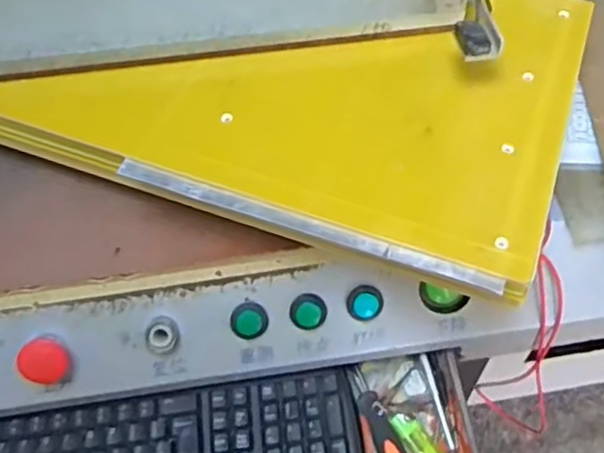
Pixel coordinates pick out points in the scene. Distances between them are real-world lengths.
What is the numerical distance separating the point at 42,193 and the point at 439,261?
37.4 centimetres

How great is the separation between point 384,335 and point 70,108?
331mm

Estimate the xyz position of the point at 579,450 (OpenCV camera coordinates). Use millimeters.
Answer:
(549, 440, 1341)

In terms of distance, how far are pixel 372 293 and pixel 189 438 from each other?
210 millimetres

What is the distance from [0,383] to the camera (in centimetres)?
60.7

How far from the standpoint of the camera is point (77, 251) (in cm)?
59.9

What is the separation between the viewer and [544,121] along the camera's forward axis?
52.4cm

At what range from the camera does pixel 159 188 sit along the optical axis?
525 mm

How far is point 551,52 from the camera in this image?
56.2cm

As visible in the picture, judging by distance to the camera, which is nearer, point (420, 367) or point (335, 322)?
point (335, 322)

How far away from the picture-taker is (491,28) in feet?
1.677

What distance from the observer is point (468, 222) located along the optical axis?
19.18 inches

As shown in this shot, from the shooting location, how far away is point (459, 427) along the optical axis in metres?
0.648

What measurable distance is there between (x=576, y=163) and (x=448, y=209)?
202 mm

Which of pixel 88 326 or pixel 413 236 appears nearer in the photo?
pixel 413 236

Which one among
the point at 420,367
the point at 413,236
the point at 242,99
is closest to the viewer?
the point at 413,236

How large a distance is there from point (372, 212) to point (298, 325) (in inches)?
5.72

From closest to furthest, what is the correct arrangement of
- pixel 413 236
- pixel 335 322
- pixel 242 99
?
pixel 413 236
pixel 242 99
pixel 335 322

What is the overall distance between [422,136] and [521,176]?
8.2 centimetres

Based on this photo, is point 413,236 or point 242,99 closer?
point 413,236

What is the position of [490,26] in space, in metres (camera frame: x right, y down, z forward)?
(0.149, -0.158, 0.514)

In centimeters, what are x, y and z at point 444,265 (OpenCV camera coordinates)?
(9.9, 2.6, 46.3)

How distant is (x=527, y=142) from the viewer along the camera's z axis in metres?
0.514
